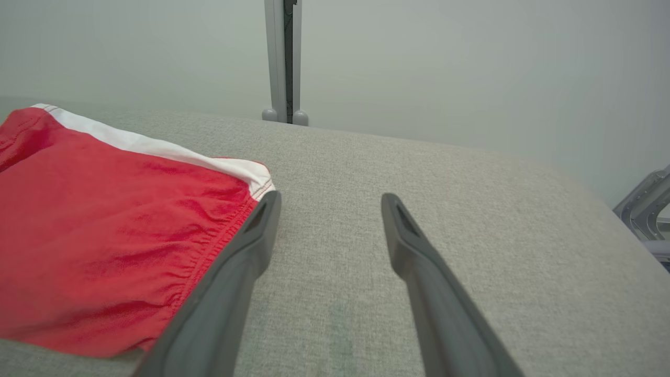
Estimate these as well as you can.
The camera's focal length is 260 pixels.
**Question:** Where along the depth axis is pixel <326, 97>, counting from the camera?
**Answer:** Pixel <326, 97> sits about 60.4 centimeters away.

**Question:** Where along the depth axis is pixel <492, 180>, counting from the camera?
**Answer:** Pixel <492, 180> sits about 28.2 centimeters away.

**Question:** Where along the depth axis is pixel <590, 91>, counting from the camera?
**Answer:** Pixel <590, 91> sits about 52.2 centimeters away.

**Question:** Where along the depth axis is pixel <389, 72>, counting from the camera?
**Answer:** Pixel <389, 72> sits about 55.3 centimeters away.

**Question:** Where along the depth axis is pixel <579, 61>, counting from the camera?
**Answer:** Pixel <579, 61> sits about 49.0 centimeters away.

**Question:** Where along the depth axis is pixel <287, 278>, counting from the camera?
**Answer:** Pixel <287, 278> sits about 17.0 centimeters away.

